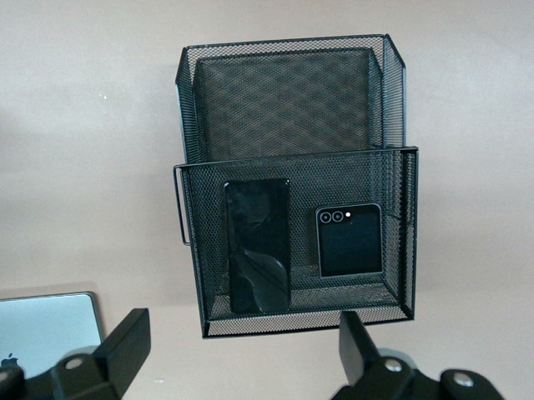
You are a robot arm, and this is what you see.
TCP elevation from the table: 333mm
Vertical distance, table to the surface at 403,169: 128mm
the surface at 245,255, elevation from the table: 141mm
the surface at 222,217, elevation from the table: 130mm
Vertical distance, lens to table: 482mm
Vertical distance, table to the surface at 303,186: 133mm
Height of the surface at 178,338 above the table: 0mm
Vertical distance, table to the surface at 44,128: 0mm
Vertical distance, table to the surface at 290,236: 130mm
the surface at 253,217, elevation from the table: 141mm
